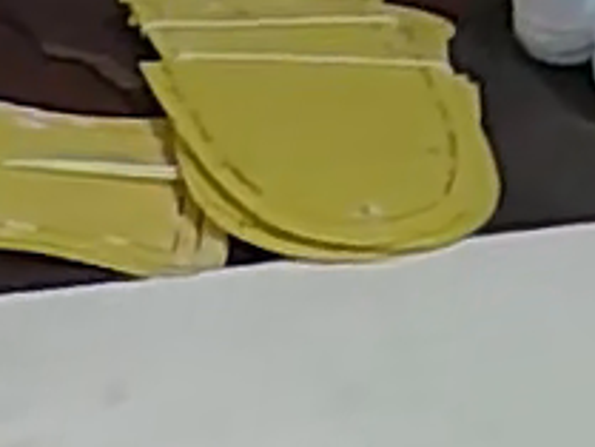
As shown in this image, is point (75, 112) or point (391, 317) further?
point (75, 112)

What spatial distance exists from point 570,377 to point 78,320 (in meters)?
0.126

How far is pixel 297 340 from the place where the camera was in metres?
0.403

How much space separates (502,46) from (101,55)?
144 mm

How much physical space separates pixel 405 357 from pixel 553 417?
39 millimetres

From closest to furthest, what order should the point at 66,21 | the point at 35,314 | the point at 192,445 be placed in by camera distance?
the point at 192,445 → the point at 35,314 → the point at 66,21

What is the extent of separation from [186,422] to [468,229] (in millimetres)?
125

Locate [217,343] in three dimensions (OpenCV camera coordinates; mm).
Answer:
(-20, 30, 403)

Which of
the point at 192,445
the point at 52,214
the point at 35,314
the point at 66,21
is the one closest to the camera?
the point at 192,445

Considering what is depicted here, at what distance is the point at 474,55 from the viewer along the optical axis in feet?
1.880

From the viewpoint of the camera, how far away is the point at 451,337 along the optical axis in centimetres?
41.8

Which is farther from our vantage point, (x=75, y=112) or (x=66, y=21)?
(x=66, y=21)

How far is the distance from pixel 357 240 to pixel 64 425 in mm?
111

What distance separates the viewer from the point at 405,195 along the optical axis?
0.467 meters

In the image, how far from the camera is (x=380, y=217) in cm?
45.4

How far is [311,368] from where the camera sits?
1.286 ft

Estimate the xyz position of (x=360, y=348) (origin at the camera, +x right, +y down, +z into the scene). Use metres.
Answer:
(0.016, 0.031, 0.405)

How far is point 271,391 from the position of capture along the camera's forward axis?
1.256ft

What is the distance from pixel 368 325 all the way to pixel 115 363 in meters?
0.067

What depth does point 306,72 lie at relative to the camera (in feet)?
1.744

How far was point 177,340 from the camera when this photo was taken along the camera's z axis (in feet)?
1.326

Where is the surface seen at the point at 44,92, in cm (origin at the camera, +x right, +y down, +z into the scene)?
(-8.1, -4.2, 51.2)

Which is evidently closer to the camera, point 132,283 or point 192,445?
point 192,445
